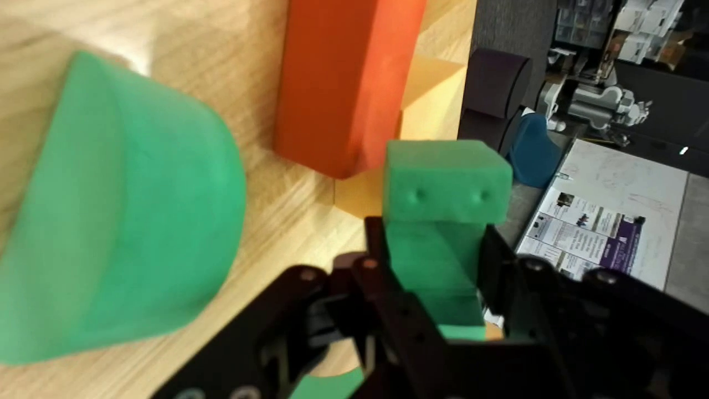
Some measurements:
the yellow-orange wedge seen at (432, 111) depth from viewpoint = 20.4 centimetres
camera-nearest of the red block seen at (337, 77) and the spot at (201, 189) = the spot at (201, 189)
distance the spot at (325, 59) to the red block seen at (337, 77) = 0.8 centimetres
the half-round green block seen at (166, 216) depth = 9.7 centimetres
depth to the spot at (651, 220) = 395.7 centimetres
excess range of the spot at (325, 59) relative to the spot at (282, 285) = 3.5 centimetres
